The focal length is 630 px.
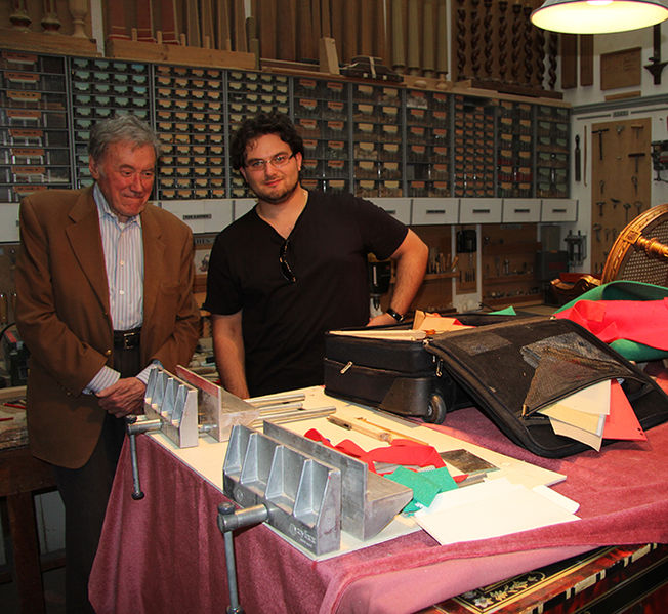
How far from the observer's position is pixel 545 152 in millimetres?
5195

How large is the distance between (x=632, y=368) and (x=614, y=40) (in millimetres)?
4634

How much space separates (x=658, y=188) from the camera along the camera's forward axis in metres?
4.84

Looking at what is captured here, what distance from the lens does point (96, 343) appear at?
184 centimetres

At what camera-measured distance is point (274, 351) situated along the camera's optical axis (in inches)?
80.8

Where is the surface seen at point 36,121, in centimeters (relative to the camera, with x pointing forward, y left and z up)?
(309, 145, 90)

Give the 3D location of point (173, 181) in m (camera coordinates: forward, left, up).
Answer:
(3.49, 0.88, 0.69)

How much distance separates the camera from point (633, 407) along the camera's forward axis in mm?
1264

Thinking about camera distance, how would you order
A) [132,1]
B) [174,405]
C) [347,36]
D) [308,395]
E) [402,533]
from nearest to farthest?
[402,533]
[174,405]
[308,395]
[132,1]
[347,36]

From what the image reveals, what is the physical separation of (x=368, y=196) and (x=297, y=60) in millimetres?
981

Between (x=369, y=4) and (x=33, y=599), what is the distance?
13.3 ft

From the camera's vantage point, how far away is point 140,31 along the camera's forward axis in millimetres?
3418

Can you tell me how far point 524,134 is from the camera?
5.01 m

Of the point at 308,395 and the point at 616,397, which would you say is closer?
the point at 616,397

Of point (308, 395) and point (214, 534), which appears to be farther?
point (308, 395)

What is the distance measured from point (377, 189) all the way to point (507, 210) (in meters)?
1.24

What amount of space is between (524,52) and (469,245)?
1.71m

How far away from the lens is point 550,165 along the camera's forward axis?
5246 mm

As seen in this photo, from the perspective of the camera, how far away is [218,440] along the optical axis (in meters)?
1.22

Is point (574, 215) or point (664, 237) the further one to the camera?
point (574, 215)

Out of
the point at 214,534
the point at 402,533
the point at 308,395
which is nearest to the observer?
the point at 402,533

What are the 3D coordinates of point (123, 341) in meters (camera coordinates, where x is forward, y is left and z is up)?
(1.88, 0.62, -0.10)

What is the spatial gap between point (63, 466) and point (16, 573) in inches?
25.9
